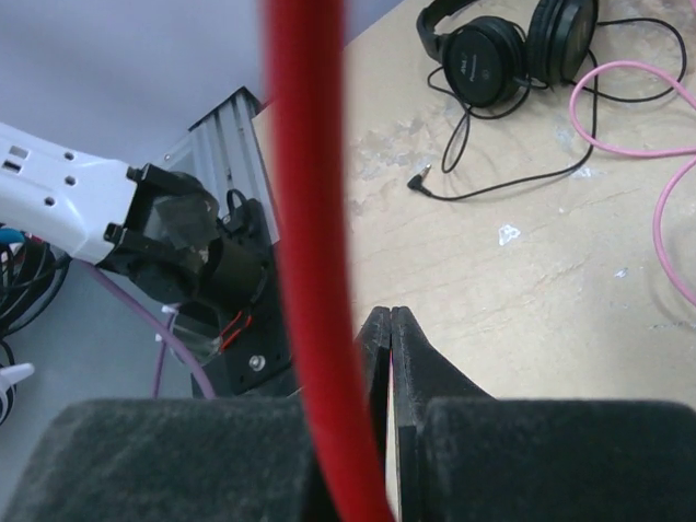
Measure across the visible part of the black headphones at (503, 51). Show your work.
Physical size ≈ 13.6 cm
Edges: (427, 51), (587, 51)
Apparent size = 587 - 427 = 160 px
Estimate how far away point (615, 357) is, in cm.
29.1
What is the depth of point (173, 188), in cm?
34.5
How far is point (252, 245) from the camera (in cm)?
47.1
